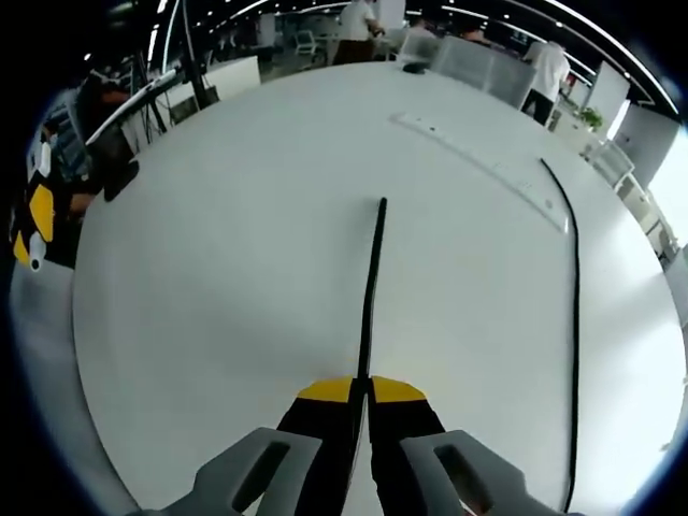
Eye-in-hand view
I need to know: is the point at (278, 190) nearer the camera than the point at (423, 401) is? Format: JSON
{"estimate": false}
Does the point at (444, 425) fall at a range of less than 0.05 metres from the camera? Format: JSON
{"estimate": false}
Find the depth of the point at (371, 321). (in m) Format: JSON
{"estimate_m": 0.143}
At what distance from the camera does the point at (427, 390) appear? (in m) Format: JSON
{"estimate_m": 0.124}
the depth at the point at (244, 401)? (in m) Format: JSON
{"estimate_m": 0.116}
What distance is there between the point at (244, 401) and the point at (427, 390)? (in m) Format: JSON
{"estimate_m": 0.117}
